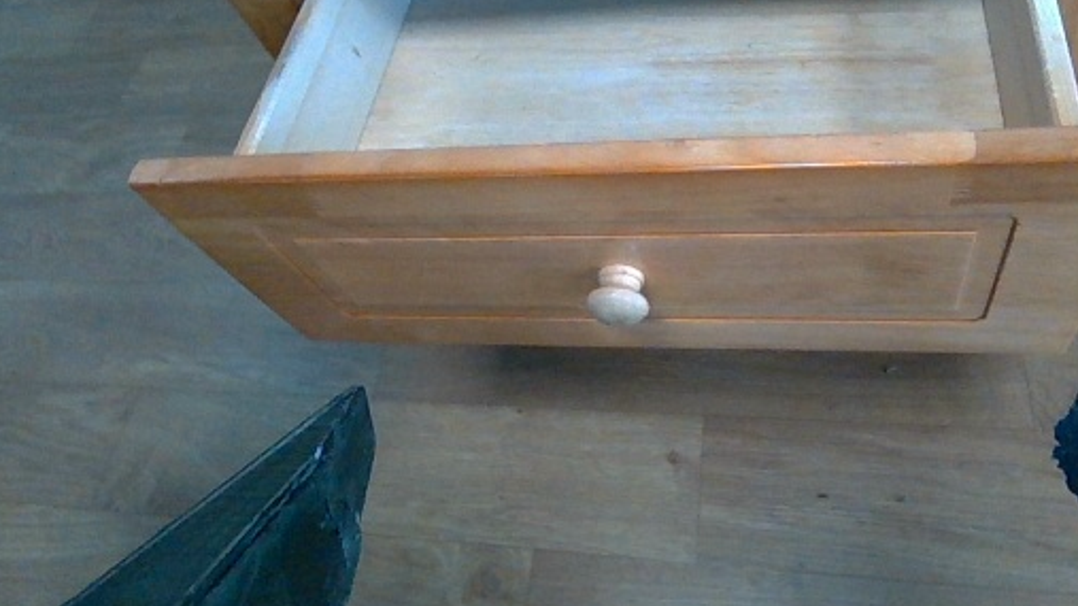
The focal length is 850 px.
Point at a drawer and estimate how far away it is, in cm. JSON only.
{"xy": [775, 113], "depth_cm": 41.6}
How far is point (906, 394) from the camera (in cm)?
62.8
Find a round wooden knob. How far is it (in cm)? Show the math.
Location: (619, 303)
Opposite edges: (618, 264), (618, 324)
Apparent size = 324 - 264 = 60 px
Real size ≈ 2.5 cm
Depth = focal length * real size / apparent size = 850 * 2.5 / 60 = 35.4 cm
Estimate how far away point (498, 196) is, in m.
0.311
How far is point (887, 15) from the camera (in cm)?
43.5
